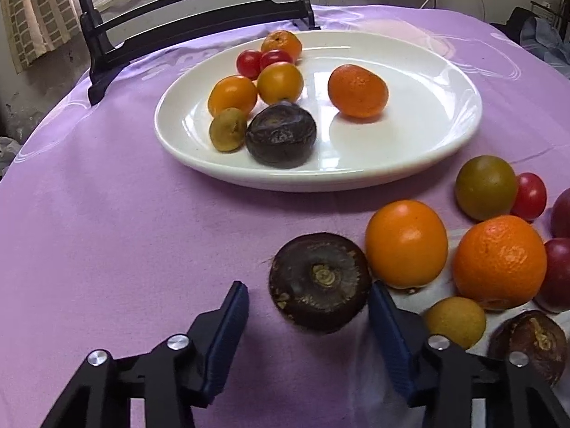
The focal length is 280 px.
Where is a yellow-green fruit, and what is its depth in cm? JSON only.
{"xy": [458, 319], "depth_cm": 9.2}
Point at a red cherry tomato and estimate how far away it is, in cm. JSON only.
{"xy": [530, 202], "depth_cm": 12.9}
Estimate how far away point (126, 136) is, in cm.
21.8
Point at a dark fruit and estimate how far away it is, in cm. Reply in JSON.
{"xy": [320, 277], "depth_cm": 11.1}
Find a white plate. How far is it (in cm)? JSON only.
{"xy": [430, 117], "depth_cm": 19.6}
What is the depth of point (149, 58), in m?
0.37
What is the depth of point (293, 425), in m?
0.09
